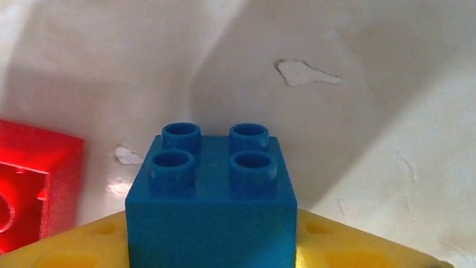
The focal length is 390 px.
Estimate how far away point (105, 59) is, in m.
0.102
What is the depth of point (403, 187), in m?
0.102
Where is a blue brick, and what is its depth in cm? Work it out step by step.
Pixel: (211, 204)
Edges: (127, 219), (295, 219)
Apparent span = 295 − 127 = 168 px
Real span ≈ 3.1 cm
Distance from the camera = focal length × real span / apparent span = 390 × 3.1 / 168 = 7.2 cm
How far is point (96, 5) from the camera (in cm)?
9.9
